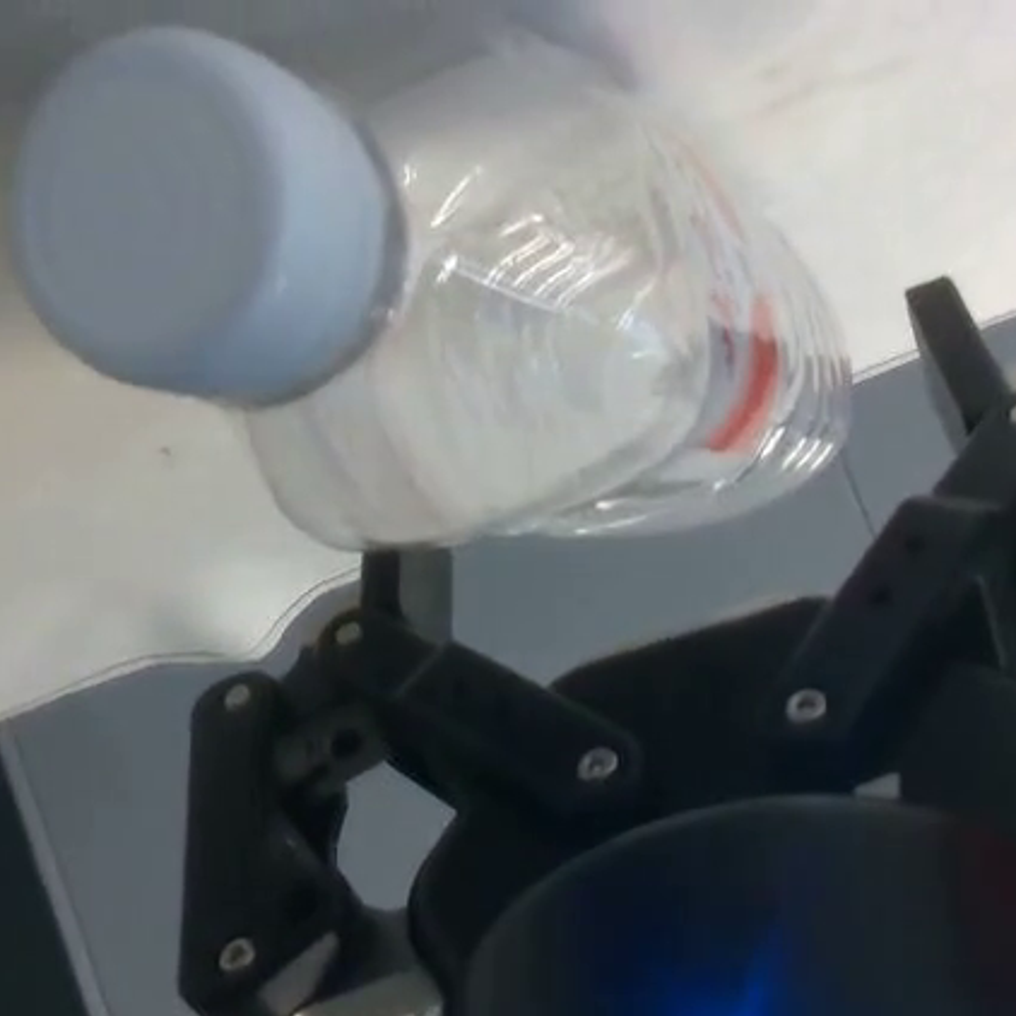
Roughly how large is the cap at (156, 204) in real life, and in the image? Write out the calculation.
Actual size ≈ 3.4 cm
Edges: (18, 175), (388, 254)
Size in the image = √((388 - 18)² + (254 - 175)²) = 378 px
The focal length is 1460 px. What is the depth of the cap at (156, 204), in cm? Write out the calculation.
Distance from the camera = focal length · actual size / size in the image = 1460 · 3.4 / 378 = 13.1 cm
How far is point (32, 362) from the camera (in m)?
0.253
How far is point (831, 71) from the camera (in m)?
0.257
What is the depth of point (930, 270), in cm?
47.1
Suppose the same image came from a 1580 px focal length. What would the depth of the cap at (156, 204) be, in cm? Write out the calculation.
Distance from the camera = focal length · actual size / size in the image = 1580 · 3.4 / 378 = 14.2 cm
